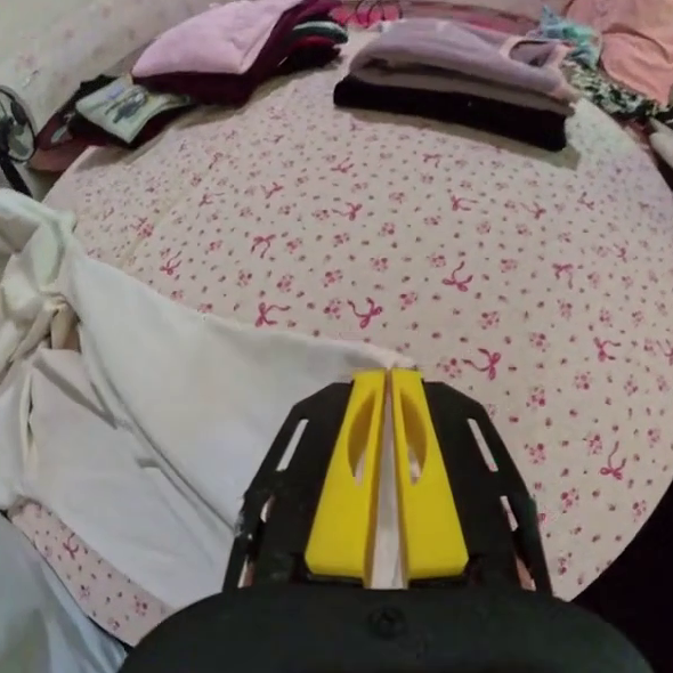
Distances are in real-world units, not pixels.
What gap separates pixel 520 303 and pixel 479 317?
4.7cm

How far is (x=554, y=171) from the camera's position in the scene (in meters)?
0.36

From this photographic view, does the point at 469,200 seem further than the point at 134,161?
No

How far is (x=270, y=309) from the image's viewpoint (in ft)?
1.01

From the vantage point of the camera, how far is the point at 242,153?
0.46m

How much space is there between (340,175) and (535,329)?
0.30 meters

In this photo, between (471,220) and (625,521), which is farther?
(471,220)

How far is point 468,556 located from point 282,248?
33.5 cm

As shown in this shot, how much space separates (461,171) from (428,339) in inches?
9.86

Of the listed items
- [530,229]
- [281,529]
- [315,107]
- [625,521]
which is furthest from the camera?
[315,107]

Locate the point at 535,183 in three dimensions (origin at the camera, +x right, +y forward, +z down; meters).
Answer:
(0.253, 0.347, -0.211)

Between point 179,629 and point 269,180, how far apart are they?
454 mm

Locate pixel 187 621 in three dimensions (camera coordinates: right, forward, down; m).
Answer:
(-0.029, 0.040, 0.049)

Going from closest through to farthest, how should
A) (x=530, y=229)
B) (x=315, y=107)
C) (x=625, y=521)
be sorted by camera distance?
(x=625, y=521)
(x=530, y=229)
(x=315, y=107)

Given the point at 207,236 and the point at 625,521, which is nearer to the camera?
the point at 625,521

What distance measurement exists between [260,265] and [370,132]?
0.907 ft

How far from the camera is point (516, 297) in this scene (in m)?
0.28

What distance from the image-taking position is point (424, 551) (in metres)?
0.06

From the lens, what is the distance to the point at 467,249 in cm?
31.0

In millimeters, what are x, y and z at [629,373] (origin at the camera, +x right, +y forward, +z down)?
(279, 224, 28)

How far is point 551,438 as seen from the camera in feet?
0.70

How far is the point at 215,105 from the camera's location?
0.58 metres

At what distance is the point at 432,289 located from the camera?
0.960ft
